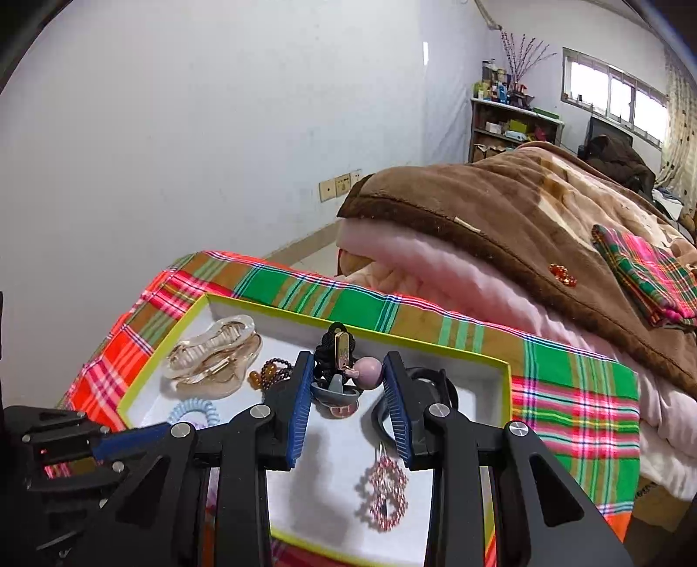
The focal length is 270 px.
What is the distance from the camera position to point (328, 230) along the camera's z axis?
48.06 inches

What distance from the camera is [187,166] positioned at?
2.179 feet

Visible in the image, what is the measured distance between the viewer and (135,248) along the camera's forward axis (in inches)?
25.67

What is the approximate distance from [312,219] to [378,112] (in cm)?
61.8

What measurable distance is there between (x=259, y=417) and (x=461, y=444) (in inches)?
2.36

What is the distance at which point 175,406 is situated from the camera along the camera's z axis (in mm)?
184

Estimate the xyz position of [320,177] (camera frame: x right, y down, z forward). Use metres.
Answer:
(-0.110, -0.484, 1.054)

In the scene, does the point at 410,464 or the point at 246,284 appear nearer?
the point at 410,464

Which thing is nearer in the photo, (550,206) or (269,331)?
(269,331)

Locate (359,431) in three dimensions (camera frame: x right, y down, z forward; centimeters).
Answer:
(0.9, 9.7, 17.1)

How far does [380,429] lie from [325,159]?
3.552 ft

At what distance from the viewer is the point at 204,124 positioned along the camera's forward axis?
62.3 cm

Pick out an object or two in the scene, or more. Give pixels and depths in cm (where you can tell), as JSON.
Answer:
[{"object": "brown blanket", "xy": [523, 210], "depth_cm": 39.4}, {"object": "folded plaid cloth", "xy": [645, 266]}, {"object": "pink quilt", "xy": [436, 266], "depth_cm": 34.1}]

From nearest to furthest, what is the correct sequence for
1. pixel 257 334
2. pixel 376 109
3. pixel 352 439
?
1. pixel 352 439
2. pixel 257 334
3. pixel 376 109

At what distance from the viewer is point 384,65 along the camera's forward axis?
0.92 metres

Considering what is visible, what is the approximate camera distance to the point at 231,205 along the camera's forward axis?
84.9cm

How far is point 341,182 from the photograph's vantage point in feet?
3.76

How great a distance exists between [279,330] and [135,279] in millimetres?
799
